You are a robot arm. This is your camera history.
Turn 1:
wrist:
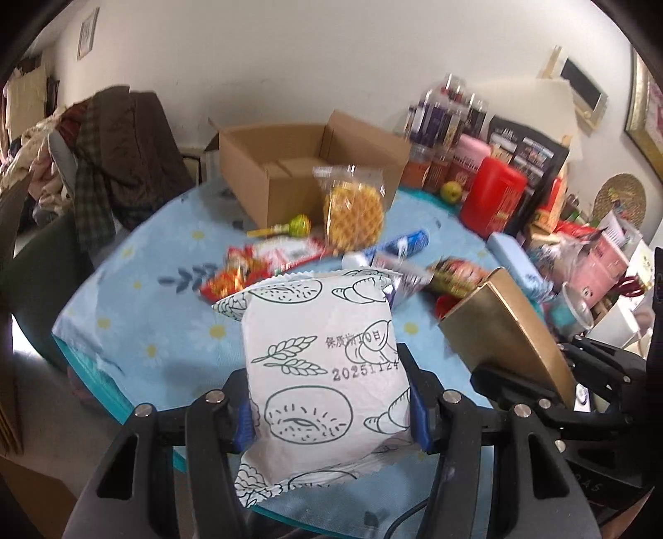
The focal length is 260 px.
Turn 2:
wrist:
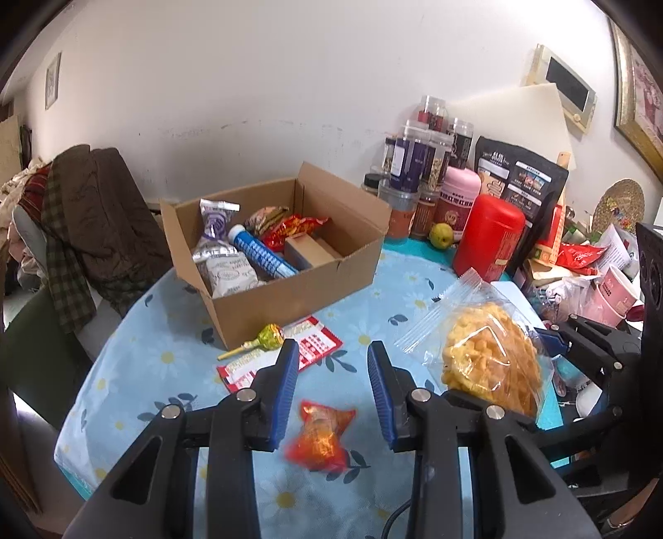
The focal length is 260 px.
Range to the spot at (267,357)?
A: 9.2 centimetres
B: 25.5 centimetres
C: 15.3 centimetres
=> B
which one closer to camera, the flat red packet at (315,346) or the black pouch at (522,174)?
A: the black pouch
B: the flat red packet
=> B
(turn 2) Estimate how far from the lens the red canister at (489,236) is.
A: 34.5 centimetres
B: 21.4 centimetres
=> A
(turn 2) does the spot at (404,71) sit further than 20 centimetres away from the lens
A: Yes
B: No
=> A
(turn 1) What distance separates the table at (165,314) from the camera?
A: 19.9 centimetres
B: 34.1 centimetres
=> A
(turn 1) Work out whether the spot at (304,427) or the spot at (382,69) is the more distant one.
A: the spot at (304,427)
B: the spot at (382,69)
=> B
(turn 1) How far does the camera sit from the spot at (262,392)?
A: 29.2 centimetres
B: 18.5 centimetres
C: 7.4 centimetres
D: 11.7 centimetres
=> C
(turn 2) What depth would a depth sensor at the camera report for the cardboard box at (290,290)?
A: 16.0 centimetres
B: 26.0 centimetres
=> B
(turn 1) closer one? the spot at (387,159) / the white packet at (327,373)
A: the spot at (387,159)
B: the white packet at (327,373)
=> B
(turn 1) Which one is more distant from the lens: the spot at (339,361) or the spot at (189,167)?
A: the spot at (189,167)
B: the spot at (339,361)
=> A
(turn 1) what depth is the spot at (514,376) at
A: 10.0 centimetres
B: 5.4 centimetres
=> A
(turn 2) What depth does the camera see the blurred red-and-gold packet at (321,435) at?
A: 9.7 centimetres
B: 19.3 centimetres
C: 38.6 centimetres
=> B
